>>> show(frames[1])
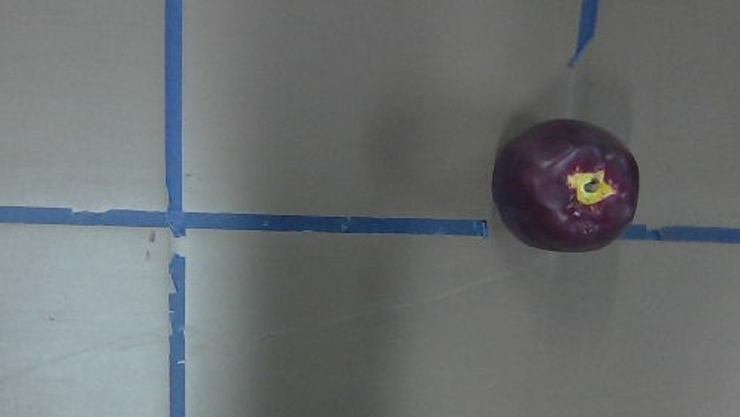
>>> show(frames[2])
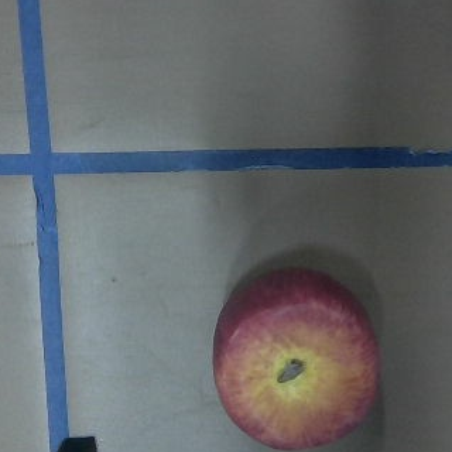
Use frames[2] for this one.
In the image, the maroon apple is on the right.
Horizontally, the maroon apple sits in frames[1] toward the right.
